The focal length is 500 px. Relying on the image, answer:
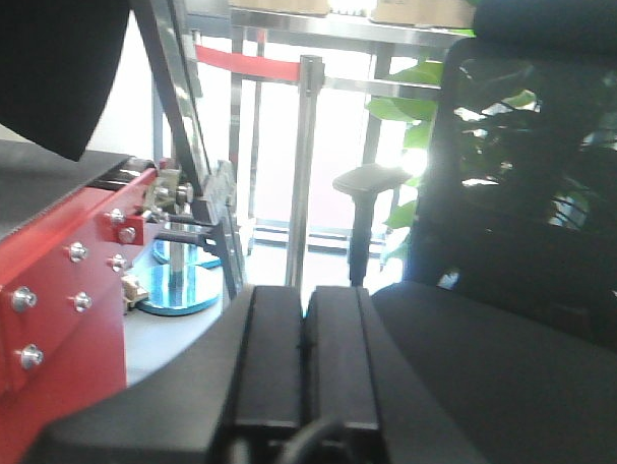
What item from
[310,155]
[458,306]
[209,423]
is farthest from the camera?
[310,155]

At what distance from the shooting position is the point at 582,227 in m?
0.944

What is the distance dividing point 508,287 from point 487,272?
0.050 m

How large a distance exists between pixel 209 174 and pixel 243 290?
655 millimetres

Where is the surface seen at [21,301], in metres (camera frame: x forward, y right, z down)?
(0.353, -0.203, 0.049)

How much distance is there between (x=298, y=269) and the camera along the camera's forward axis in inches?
56.94

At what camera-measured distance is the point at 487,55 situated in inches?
37.76

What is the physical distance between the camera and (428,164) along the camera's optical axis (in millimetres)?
1040

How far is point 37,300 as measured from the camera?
0.378m

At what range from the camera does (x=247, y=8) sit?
4.043 ft

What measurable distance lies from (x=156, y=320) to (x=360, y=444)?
1.611 m

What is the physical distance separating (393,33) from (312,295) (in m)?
1.232

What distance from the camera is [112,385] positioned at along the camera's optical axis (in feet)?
2.082

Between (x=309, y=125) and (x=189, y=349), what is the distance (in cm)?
121.3

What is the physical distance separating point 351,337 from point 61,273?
38.1 cm

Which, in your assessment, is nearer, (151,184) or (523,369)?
(151,184)

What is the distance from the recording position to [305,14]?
4.112ft

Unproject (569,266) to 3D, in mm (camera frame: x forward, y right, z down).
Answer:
(962, 489, 63)

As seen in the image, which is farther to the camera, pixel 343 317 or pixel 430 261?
pixel 430 261

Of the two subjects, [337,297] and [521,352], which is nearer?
[337,297]

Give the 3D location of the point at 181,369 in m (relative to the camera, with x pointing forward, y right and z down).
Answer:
(0.080, -0.020, 0.022)

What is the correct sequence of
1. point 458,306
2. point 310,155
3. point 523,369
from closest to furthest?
point 523,369
point 458,306
point 310,155

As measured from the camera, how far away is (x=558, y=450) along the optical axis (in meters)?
0.655
